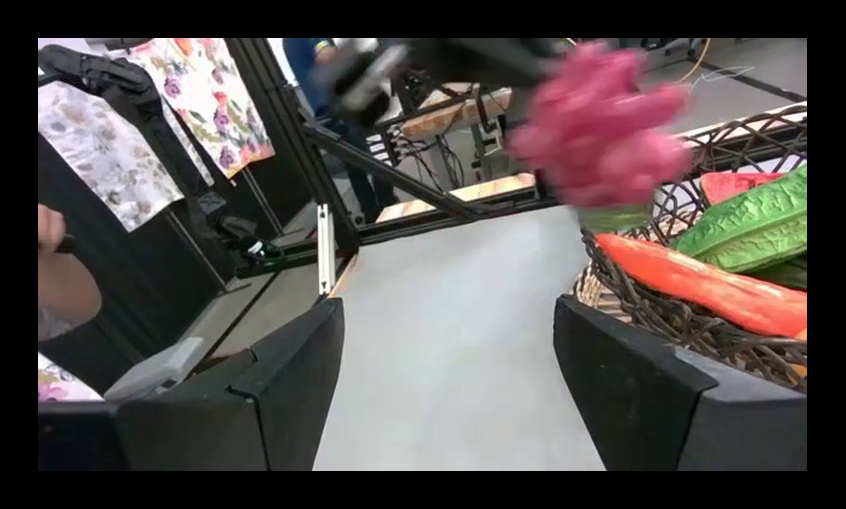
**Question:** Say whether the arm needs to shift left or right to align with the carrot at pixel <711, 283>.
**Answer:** Right.

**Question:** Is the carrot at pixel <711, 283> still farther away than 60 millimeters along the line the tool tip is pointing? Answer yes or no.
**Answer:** Yes.

